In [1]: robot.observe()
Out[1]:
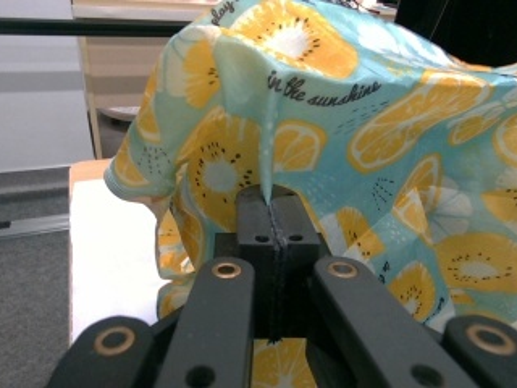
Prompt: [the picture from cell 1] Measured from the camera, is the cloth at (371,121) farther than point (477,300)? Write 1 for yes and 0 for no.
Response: 0

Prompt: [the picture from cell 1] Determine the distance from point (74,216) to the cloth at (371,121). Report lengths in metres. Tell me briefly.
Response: Straight-line distance, point (74,216) to the cloth at (371,121): 0.404 meters.

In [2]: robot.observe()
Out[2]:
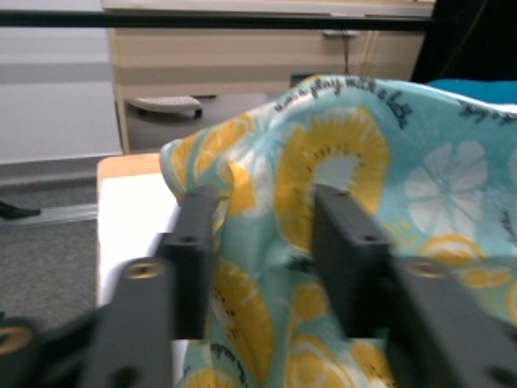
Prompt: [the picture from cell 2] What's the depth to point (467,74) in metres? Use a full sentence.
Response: From the look of it, point (467,74) is 1.495 meters from the camera.

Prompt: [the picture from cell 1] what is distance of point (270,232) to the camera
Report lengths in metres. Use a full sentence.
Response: Measured from the camera, point (270,232) is 0.086 meters away.

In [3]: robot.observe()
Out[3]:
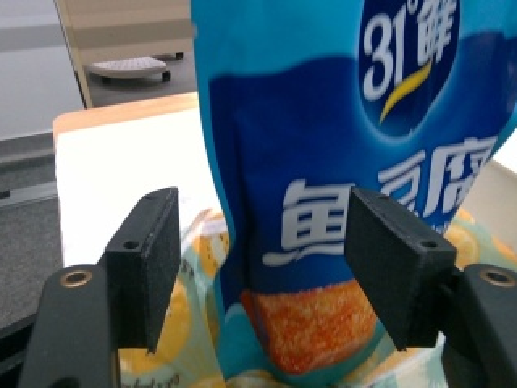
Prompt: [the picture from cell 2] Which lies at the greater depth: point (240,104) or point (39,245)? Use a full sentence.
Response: Comparing point (39,245) and point (240,104), the more distant object is point (240,104).

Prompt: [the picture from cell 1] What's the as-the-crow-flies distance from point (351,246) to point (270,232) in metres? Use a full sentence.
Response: The distance separating point (351,246) and point (270,232) is roughly 0.098 meters.

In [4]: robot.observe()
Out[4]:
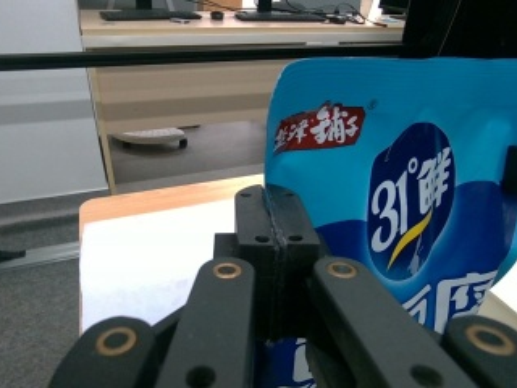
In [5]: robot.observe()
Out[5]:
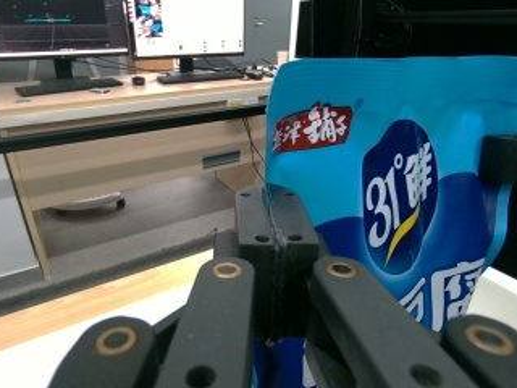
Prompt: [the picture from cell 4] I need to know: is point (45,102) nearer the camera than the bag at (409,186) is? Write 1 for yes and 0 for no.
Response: 0

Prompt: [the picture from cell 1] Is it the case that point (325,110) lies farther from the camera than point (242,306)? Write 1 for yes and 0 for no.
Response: 1

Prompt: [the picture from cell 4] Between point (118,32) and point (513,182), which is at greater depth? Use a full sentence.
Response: Between point (118,32) and point (513,182), the one lying at greater depth is point (118,32).

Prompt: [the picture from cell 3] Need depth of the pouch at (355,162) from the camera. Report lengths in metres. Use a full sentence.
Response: The depth at the pouch at (355,162) is 0.144 meters.

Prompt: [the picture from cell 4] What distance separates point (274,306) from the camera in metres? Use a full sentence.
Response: The depth at point (274,306) is 0.084 meters.

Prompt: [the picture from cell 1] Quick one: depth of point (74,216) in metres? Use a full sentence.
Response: Seen from the camera, point (74,216) lies at a depth of 0.425 meters.

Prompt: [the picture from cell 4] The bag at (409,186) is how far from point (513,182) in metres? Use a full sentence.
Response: As the crow flies, point (513,182) to the bag at (409,186) is 0.051 meters.

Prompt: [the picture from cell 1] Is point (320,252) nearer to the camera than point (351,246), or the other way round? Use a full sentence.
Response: Measured from the camera, the closer of point (351,246) and point (320,252) is point (320,252).

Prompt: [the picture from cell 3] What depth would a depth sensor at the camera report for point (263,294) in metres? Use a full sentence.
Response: Point (263,294) appears at a camera distance of 0.165 meters.

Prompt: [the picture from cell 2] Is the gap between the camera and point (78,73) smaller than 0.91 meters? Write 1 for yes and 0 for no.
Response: 0

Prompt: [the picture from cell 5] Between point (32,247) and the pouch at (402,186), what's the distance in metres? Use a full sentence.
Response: The pouch at (402,186) lies at a distance from point (32,247) of about 1.600 meters.

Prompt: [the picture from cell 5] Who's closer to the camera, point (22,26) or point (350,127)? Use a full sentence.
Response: Checking point (22,26) against point (350,127), the one with less depth is point (350,127).

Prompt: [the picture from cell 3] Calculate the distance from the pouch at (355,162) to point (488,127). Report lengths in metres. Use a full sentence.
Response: The pouch at (355,162) and point (488,127) are 0.072 meters apart.

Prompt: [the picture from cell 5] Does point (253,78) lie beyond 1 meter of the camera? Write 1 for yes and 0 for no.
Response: 1

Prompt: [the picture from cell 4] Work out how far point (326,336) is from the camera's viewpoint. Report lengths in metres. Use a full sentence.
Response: Point (326,336) has a depth from the camera of 0.072 meters.

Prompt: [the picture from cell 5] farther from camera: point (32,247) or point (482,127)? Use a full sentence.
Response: Of the two, point (32,247) and point (482,127), the farther is point (32,247).

